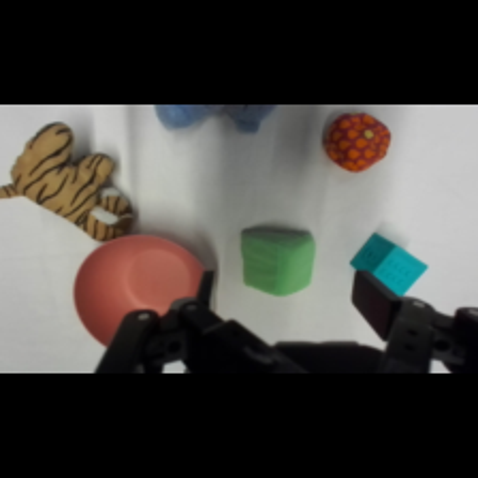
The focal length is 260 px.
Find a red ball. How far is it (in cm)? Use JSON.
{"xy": [357, 141], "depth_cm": 27.4}
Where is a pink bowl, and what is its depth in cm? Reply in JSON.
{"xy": [133, 289], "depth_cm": 37.2}
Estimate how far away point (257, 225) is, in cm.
35.0
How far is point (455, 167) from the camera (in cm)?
33.4
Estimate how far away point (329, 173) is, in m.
0.333
